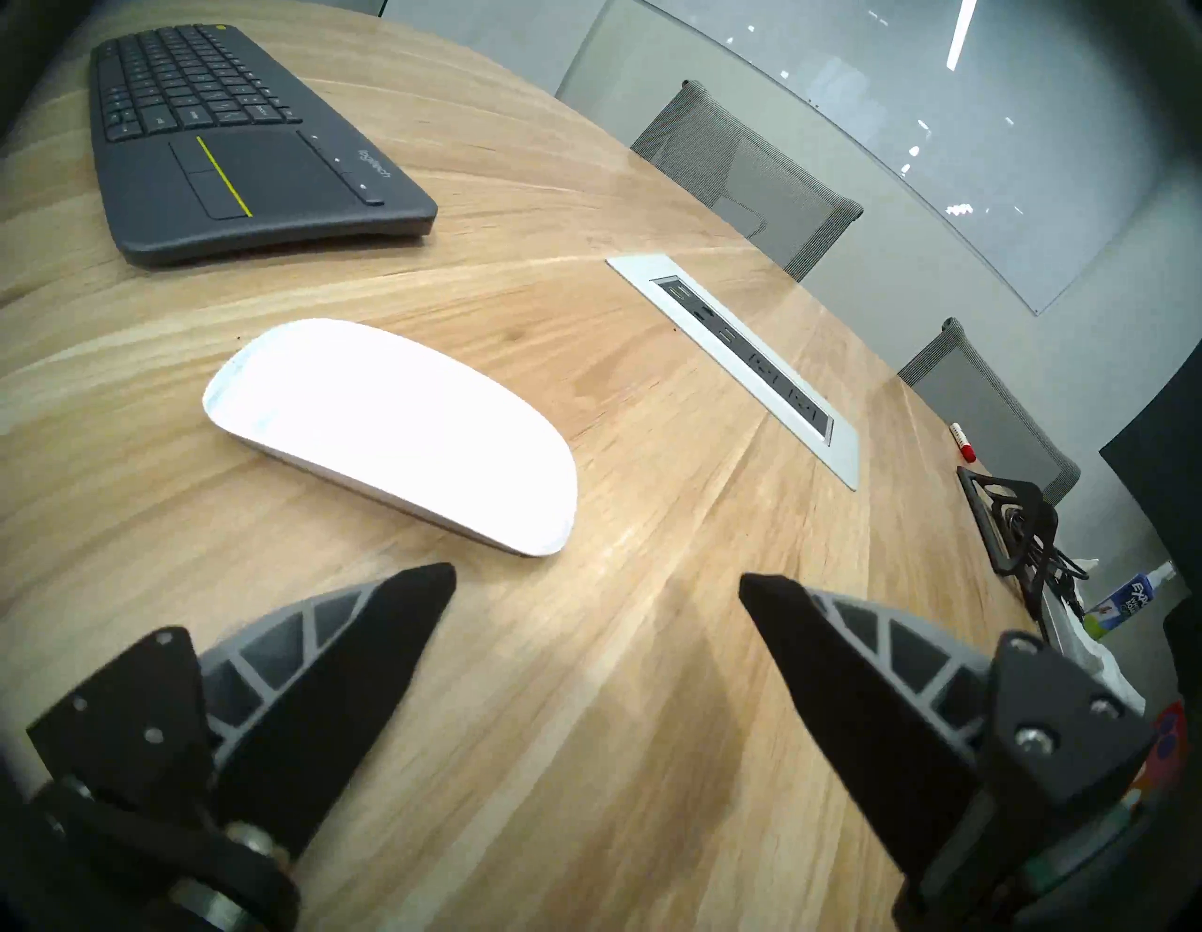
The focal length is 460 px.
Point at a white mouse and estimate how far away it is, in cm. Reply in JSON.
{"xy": [352, 402], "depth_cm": 12.4}
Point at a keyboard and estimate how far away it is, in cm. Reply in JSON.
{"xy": [219, 153], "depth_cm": 15.7}
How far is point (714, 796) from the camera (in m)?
0.117
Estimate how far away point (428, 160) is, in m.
0.294
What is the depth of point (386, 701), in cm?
8.5
